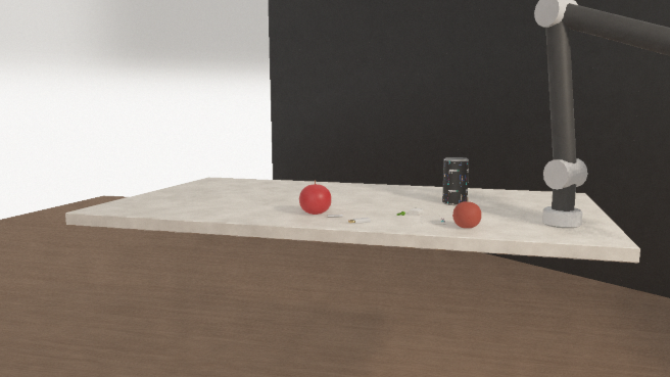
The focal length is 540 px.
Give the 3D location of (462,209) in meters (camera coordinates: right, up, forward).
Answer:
(0.267, -0.045, 1.117)

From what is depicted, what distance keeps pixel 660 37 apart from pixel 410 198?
72.8 cm

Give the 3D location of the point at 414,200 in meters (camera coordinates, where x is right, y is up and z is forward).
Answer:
(0.218, -0.034, 1.471)

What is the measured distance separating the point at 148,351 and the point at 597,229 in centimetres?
217.8

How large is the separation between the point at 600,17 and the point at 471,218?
0.48m

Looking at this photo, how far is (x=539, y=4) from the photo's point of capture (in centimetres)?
113.9

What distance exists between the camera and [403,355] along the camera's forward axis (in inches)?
98.60

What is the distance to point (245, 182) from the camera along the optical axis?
5.965 feet

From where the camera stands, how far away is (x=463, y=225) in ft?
3.68

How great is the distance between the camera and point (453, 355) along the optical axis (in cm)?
249.0

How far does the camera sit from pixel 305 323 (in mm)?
2899

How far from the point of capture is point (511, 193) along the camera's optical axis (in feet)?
5.20

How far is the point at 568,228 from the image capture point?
113.3 cm

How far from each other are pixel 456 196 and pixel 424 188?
0.30 meters

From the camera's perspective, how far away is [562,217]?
3.703 ft

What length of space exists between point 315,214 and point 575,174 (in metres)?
0.59

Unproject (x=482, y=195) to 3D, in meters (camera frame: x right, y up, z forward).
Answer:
(0.432, -0.021, 1.550)
